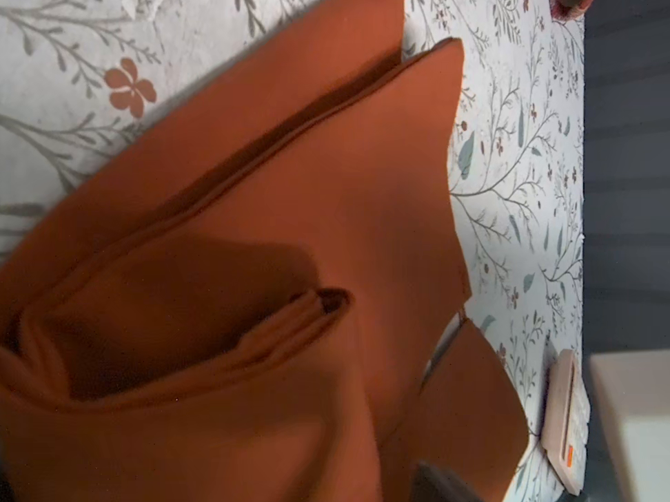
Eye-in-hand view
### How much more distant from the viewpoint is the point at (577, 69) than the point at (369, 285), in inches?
Approx. 13.7 inches.

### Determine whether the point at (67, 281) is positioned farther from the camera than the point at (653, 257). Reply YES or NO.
NO.

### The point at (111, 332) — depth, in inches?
Approx. 3.9 inches.

